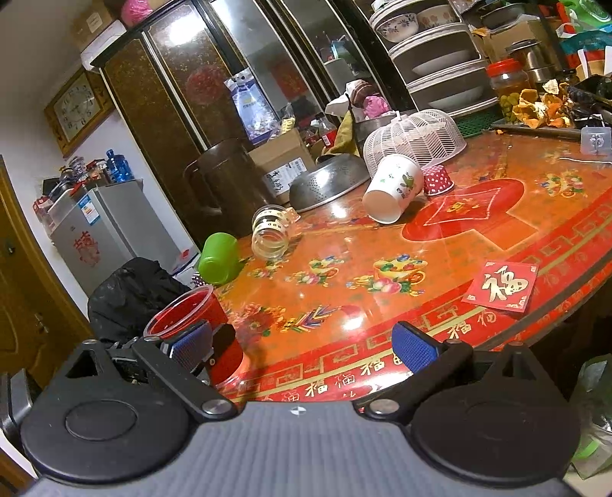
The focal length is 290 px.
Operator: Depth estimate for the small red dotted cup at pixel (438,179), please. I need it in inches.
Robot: Approximately 13.4 in.
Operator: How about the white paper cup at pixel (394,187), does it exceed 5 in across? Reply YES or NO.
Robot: NO
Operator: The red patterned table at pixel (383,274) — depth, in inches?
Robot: It's 10.3 in away.
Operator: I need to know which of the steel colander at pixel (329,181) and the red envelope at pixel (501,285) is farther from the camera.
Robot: The steel colander is more distant.
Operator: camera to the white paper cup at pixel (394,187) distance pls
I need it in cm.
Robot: 31.8 cm.
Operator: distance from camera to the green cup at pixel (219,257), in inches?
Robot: Roughly 18.1 in.
